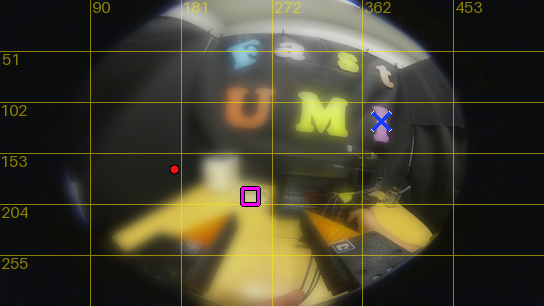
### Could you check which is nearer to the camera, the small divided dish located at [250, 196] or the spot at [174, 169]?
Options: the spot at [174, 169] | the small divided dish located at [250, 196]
the small divided dish located at [250, 196]

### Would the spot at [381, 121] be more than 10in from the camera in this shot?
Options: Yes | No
Yes

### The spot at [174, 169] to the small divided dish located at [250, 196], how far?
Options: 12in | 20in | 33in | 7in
20in

